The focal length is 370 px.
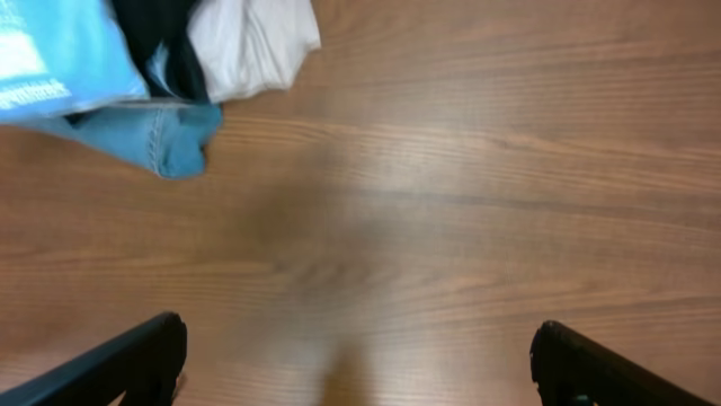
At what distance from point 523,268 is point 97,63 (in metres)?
0.441

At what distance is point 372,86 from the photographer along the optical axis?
1.317 ft

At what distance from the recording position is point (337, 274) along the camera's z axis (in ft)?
1.348

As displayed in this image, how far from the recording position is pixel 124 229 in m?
0.405

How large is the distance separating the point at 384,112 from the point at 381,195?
9.2 cm

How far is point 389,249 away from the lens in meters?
0.410

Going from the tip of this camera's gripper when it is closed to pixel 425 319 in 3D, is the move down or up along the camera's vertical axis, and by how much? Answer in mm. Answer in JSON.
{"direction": "down", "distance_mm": 97}

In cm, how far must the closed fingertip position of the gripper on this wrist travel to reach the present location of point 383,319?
33.4

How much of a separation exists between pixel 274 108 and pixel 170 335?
0.345 meters

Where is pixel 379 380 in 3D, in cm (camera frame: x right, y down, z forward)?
(1.9, 20.2, 41.7)

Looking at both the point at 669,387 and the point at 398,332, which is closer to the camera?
the point at 669,387

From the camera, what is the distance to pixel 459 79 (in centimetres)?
40.2

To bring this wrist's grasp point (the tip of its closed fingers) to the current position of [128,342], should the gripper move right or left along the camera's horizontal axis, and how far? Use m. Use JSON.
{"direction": "left", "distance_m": 0.046}

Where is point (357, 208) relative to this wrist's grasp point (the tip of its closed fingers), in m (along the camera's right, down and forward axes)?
(-0.004, -0.029, 0.312)

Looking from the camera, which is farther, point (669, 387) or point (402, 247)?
point (402, 247)

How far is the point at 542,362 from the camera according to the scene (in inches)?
3.57

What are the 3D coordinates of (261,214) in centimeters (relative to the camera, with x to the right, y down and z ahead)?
(-11.1, 1.2, 40.6)

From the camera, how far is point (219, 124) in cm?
39.4

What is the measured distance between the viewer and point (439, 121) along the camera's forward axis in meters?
0.404

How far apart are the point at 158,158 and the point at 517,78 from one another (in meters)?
0.389

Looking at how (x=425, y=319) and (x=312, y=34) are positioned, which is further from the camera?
(x=425, y=319)

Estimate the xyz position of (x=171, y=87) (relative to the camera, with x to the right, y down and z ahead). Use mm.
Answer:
(-170, -104, 325)

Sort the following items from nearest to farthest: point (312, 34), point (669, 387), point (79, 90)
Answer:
point (669, 387) → point (79, 90) → point (312, 34)

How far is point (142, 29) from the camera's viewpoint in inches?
11.79

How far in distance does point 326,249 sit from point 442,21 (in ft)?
0.924

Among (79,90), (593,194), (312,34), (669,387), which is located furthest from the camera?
(593,194)

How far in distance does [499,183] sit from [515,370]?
21.6 centimetres
